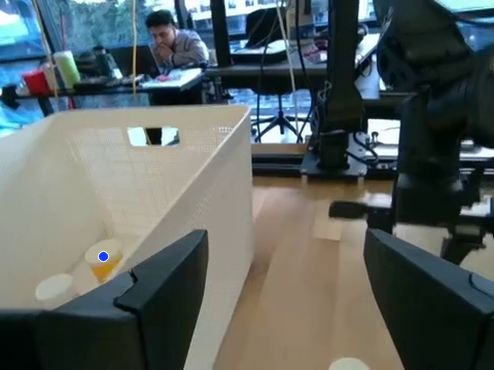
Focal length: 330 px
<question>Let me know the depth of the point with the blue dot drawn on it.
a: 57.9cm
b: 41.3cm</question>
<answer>b</answer>
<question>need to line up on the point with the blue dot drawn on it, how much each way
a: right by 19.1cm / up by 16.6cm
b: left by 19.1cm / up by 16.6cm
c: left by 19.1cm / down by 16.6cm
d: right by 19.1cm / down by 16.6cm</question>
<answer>c</answer>
